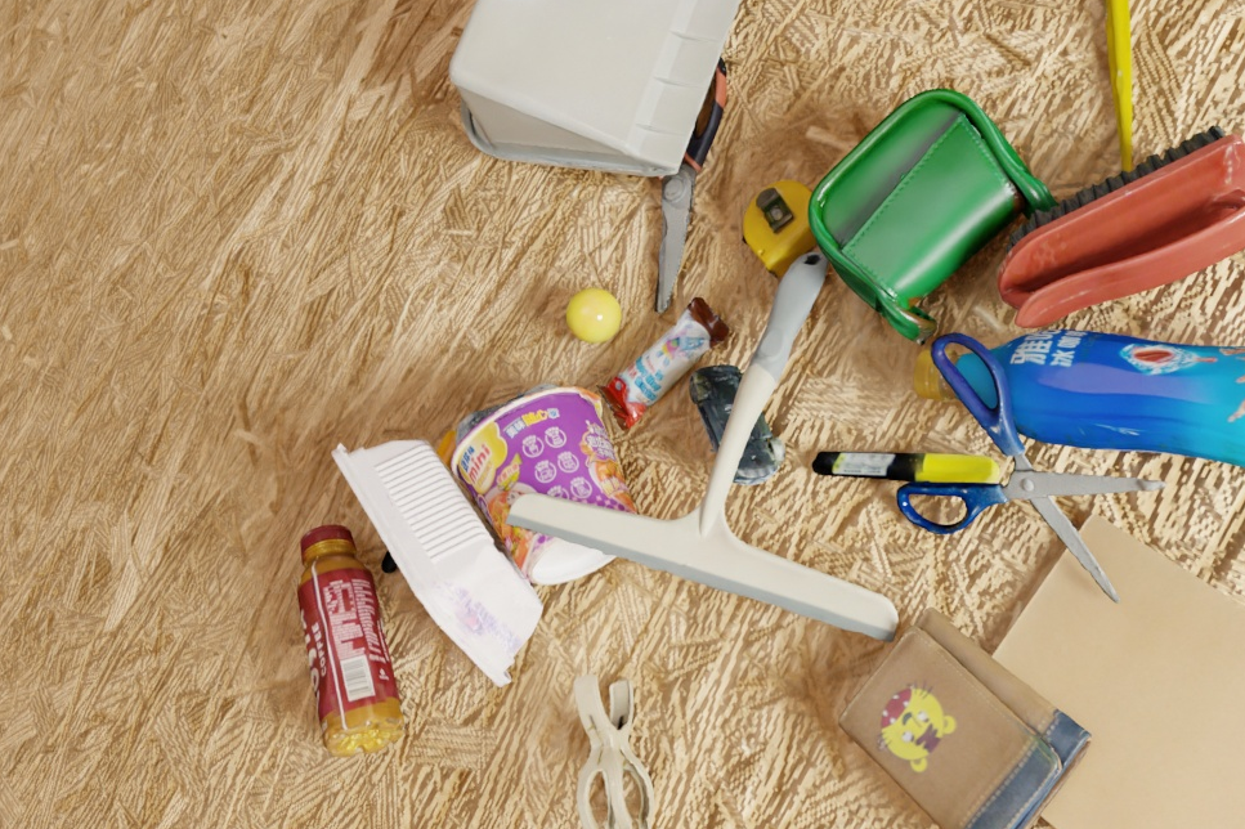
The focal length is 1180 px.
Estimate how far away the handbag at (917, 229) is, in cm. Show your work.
Edge pixels: (844, 283), (999, 129)
Physical span across the view ≈ 13.5 cm
Apparent span = sqrt((999 - 844)^2 + (283 - 129)^2) = 218 px
Depth = focal length * physical span / apparent span = 1180 * 13.5 / 218 = 73.1 cm
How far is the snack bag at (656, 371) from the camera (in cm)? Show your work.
Edge pixels: (612, 411), (715, 313)
Physical span across the view ≈ 9.9 cm
Apparent span = sqrt((715 - 612)^2 + (411 - 313)^2) = 142 px
Depth = focal length * physical span / apparent span = 1180 * 9.9 / 142 = 82.3 cm
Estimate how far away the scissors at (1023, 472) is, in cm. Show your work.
Edge pixels: (899, 506), (1115, 591)
Physical span across the view ≈ 12.6 cm
Apparent span = sqrt((1115 - 899)^2 + (591 - 506)^2) = 232 px
Depth = focal length * physical span / apparent span = 1180 * 12.6 / 232 = 64.1 cm
